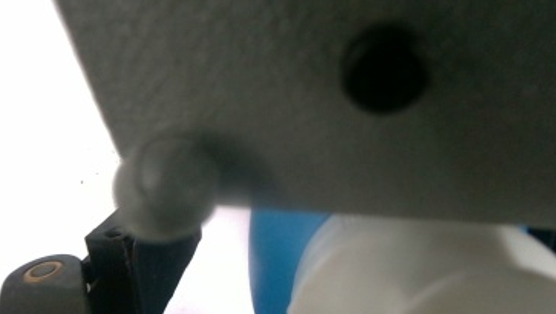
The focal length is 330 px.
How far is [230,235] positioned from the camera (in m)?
0.314

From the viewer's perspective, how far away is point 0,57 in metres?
0.304

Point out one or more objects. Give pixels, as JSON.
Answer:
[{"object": "white cap", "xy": [441, 294]}]

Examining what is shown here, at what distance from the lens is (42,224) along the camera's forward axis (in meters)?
0.322

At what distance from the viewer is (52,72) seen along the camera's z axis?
0.996 feet

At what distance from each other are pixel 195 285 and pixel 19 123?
0.719ft

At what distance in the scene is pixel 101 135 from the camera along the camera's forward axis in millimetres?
308

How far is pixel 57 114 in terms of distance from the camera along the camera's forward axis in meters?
0.308

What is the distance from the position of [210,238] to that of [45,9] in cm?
24.6

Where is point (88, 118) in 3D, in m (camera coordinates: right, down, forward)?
(-0.171, -0.034, 0.307)

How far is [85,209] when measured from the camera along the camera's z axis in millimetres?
318

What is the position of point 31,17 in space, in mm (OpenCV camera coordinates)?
(-213, -120, 298)

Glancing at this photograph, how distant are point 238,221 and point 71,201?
158 millimetres

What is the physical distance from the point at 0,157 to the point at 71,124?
0.074 meters

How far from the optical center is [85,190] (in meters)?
0.316
